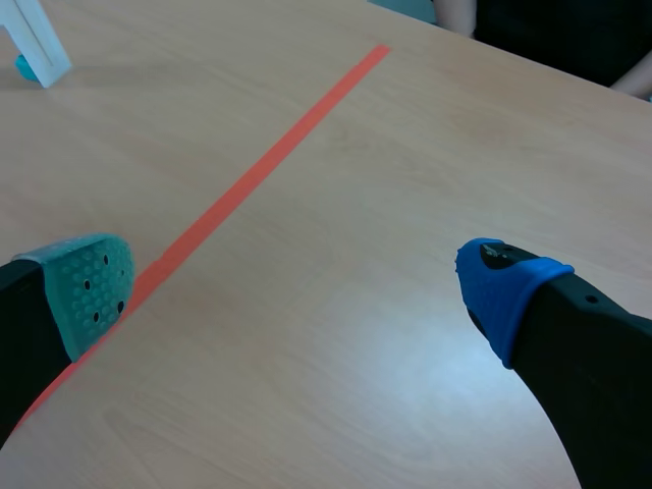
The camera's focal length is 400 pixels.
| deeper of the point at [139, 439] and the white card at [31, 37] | white card at [31, 37] |
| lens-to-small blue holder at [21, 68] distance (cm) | 44.1 |
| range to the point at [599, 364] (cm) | 6.7 |
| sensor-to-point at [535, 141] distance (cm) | 47.0 |
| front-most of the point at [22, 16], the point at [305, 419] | point at [305, 419] |
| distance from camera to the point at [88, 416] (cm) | 26.7 |
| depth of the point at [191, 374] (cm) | 28.9 |
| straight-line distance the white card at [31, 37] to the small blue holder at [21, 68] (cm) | 4.8 |
